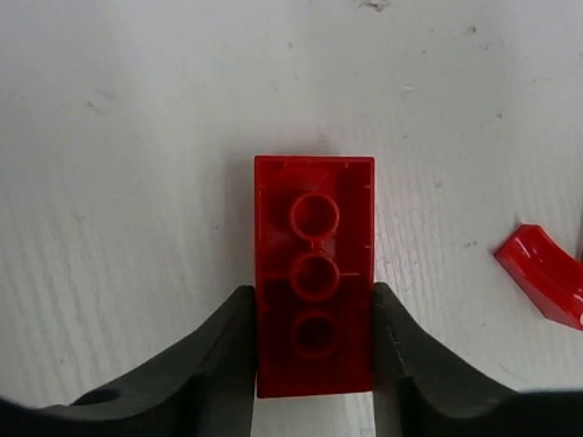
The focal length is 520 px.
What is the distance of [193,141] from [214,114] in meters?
0.01

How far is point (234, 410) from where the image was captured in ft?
0.35

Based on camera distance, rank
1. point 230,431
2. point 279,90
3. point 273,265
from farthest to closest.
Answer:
point 279,90 → point 273,265 → point 230,431

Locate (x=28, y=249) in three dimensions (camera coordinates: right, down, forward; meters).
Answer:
(-0.073, 0.009, 0.149)

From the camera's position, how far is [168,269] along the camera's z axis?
0.15 metres

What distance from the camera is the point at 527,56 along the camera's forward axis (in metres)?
0.17

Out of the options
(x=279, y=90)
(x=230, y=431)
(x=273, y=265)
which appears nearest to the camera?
(x=230, y=431)

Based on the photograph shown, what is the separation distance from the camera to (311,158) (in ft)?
0.45

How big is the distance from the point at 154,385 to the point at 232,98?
9.7 centimetres

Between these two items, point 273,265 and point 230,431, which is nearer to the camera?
point 230,431

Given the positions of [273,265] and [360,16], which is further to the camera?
[360,16]

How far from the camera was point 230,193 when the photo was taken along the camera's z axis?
0.513ft

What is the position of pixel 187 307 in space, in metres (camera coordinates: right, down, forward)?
(-0.031, 0.026, 0.156)

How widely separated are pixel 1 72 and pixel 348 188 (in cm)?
10.0

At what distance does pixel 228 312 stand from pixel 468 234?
8.8cm

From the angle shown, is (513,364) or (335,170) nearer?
(335,170)

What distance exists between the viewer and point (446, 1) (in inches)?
6.44

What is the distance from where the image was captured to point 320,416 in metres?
0.16

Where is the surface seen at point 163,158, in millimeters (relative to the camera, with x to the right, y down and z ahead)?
(-37, -17, 153)

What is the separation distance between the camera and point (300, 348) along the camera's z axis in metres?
0.13

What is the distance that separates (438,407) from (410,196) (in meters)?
0.11

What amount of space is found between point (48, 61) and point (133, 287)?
67mm

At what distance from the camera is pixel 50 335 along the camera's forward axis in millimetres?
151
